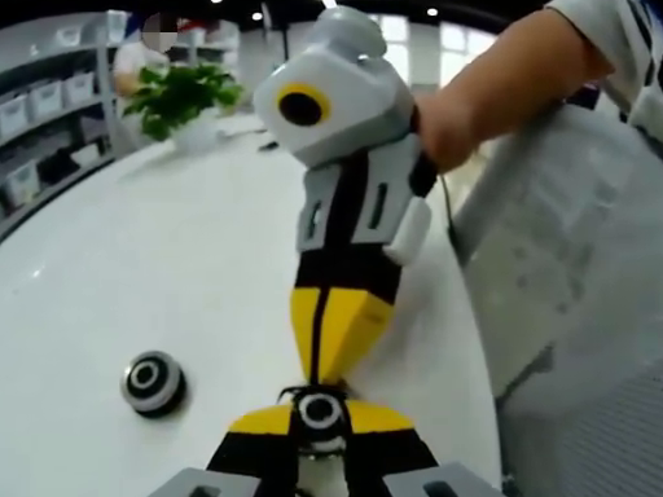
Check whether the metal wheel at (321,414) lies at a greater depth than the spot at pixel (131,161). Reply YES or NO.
NO.
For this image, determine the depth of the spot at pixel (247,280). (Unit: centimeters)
22.3
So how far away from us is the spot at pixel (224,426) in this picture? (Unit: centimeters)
11.8
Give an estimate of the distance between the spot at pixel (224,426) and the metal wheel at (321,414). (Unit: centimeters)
5.7
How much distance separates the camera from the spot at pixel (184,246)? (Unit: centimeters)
27.1
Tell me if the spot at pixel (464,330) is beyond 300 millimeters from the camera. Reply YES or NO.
NO.
